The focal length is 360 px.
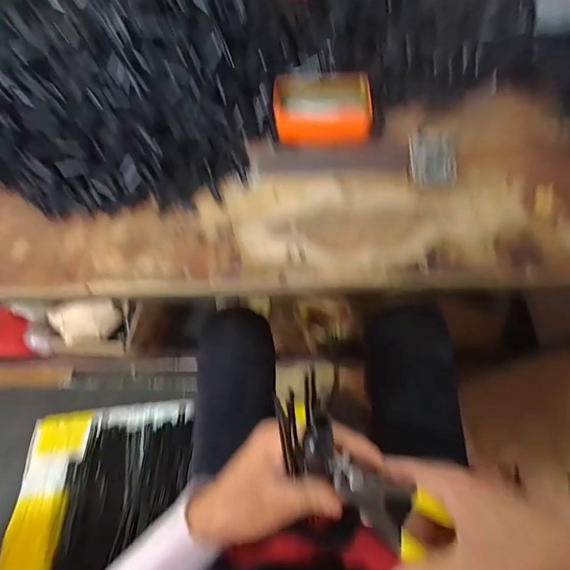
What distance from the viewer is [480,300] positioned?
1.14 meters

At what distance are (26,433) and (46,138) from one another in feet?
3.45

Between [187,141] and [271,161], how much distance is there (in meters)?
0.13

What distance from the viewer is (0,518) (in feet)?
3.58

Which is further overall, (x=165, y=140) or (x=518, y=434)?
(x=518, y=434)

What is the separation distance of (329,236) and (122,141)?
1.093 ft

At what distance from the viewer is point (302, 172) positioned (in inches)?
20.53

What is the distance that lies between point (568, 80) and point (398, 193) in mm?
334

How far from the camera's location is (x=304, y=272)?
1.525 ft

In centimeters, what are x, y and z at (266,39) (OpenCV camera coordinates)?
(-3.1, -40.2, 55.2)

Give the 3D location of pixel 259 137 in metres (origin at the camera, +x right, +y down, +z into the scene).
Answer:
(-0.040, -0.233, 0.543)

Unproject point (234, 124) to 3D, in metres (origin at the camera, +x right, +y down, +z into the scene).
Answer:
(-0.080, -0.254, 0.542)

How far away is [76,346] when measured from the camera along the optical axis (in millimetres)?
956

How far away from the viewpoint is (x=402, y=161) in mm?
508

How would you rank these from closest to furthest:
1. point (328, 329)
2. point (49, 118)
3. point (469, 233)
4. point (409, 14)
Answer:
point (469, 233)
point (49, 118)
point (409, 14)
point (328, 329)

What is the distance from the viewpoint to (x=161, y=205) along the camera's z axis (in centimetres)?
50.7

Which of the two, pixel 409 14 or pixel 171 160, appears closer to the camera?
pixel 171 160

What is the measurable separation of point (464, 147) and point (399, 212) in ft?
0.46

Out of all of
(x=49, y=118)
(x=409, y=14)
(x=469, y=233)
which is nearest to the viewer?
(x=469, y=233)

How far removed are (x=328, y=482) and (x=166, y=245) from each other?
36.0 centimetres

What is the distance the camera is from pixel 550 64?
54.7 centimetres

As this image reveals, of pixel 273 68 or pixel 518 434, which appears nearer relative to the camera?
pixel 273 68

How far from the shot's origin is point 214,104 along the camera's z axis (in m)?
0.54
